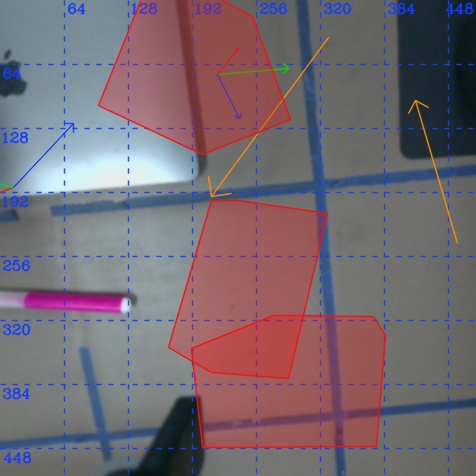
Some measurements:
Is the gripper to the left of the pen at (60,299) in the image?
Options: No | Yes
No

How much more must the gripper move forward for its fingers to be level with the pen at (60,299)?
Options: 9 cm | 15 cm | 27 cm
27 cm

